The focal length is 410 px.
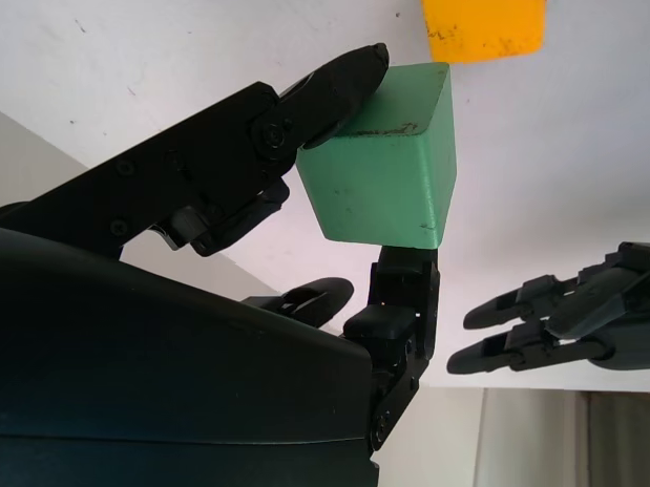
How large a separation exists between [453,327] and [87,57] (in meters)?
0.54

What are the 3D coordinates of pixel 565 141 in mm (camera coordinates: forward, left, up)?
(299, -178, 76)

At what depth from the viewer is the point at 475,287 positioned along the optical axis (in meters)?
0.48

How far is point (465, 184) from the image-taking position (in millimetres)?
370

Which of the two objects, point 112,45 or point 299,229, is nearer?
point 112,45

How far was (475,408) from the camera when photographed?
877 millimetres

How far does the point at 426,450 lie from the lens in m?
0.75

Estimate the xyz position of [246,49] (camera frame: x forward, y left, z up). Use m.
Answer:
(0.342, 0.065, 0.159)

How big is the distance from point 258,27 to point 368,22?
8.8 cm

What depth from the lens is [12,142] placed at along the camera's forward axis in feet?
1.73

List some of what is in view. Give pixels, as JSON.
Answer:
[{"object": "green block", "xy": [383, 156]}]

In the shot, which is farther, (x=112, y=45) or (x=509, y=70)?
(x=112, y=45)

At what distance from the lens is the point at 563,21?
0.24m

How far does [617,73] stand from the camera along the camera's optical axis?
0.826 ft

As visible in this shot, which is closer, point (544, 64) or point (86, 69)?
point (544, 64)

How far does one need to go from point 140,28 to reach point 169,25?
3.3cm

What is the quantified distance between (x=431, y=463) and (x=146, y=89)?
0.75 meters

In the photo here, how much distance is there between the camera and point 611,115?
273mm
